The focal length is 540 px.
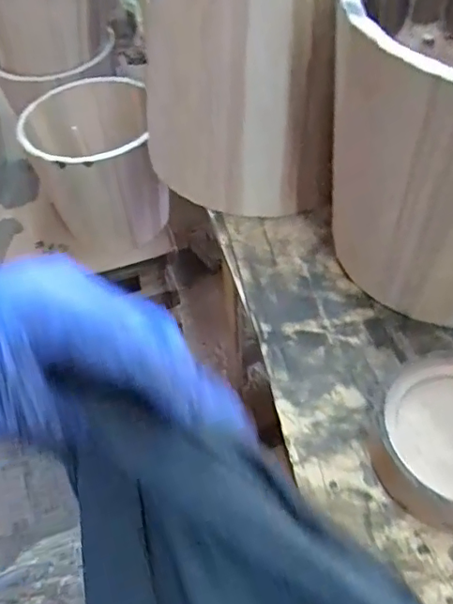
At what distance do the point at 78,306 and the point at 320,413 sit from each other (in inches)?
9.39

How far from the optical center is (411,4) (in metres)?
0.392

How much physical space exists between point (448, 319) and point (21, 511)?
0.956 metres

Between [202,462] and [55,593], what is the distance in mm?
375

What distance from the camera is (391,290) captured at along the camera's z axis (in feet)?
1.340

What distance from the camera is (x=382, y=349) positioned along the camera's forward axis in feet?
1.322

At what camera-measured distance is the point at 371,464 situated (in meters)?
0.347

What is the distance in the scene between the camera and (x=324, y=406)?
373 millimetres

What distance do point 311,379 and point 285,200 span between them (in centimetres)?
17.8

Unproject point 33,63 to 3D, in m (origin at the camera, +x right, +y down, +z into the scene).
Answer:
(-0.347, -0.427, 0.973)

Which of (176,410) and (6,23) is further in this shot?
(6,23)

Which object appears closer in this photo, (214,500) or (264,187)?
(214,500)

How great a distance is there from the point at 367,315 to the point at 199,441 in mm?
282

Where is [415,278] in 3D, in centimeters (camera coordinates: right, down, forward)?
(13.2, -1.6, 38.0)

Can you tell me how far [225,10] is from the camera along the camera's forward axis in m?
0.374

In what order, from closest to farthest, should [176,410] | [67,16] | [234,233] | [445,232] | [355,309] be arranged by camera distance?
[176,410] → [445,232] → [355,309] → [234,233] → [67,16]

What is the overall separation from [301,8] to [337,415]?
0.901ft

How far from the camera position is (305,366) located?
1.282 feet

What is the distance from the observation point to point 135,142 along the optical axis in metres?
0.767

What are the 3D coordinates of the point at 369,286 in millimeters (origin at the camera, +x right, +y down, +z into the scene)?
(112, -11, 424)

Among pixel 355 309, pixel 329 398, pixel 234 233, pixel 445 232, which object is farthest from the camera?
pixel 234 233

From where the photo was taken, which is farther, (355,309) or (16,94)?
(16,94)

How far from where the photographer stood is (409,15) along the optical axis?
39.9cm
